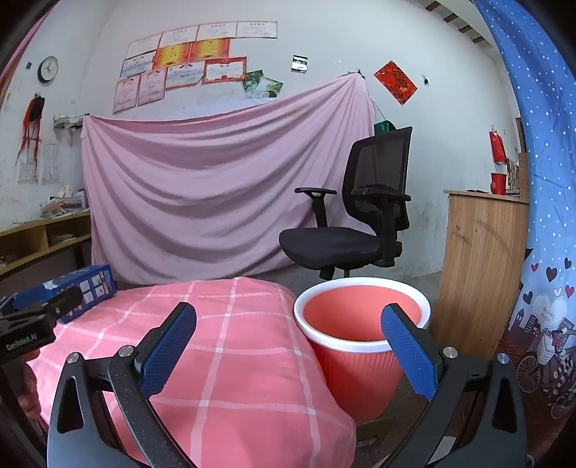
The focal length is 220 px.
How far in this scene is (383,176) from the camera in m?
0.883

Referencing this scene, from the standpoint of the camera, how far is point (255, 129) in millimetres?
1137

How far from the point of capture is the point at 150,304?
0.401 meters

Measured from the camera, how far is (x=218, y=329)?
0.310 m

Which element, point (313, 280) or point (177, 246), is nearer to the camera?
point (177, 246)

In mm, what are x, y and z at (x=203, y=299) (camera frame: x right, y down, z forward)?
(-173, 125, 434)

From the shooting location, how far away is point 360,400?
13.04 inches

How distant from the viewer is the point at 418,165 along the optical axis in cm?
140.0

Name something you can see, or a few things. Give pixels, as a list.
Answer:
- black mesh-backed office chair (333, 244)
- wooden counter (482, 266)

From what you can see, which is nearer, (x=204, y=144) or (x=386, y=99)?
(x=204, y=144)

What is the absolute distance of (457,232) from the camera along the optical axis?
2.134ft

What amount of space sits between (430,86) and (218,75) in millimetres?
1757

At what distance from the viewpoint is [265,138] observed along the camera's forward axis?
1.163 metres

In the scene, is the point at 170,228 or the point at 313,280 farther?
the point at 313,280

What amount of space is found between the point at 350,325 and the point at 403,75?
190.4 centimetres

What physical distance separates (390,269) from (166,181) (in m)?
1.605

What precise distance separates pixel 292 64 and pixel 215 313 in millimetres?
1502

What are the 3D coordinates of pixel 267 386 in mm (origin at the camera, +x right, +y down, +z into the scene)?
(-19, 154, 196)
